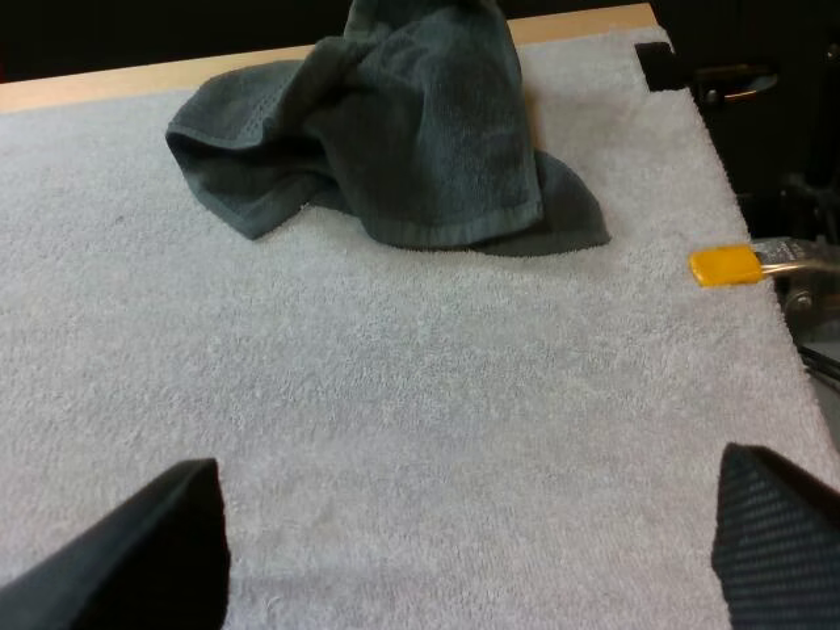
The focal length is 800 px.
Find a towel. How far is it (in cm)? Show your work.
Position in the image: (398, 125)
Edge pixels: (168, 127), (528, 127)
Size in pixels = 528 - 168 = 360 px
Physical size ≈ 23.2 cm
Depth = focal length * physical size / size in pixels = 800 * 23.2 / 360 = 51.6 cm
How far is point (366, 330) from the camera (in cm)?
44.9
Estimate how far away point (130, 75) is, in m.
0.661
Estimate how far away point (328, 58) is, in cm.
50.9
